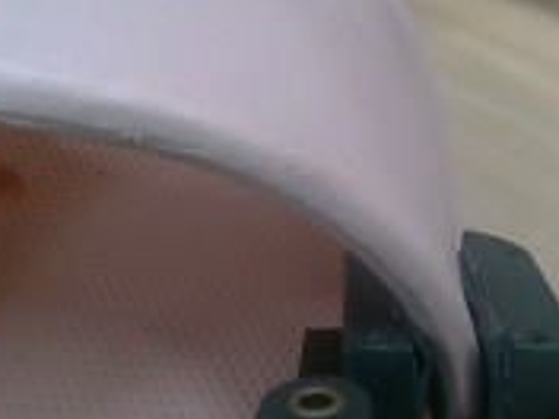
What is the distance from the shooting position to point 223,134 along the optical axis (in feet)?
0.232

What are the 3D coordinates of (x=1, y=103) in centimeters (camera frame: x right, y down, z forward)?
(-2.6, -1.0, 7.0)

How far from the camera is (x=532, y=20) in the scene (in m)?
0.244

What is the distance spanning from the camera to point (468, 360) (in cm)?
8.1

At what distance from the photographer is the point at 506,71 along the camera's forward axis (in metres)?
0.232

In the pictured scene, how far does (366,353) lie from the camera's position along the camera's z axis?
7.6cm

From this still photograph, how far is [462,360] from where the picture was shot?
8.1 centimetres

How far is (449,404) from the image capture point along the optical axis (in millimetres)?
82

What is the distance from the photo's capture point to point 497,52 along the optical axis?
238mm

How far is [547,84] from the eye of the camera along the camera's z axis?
0.737 feet
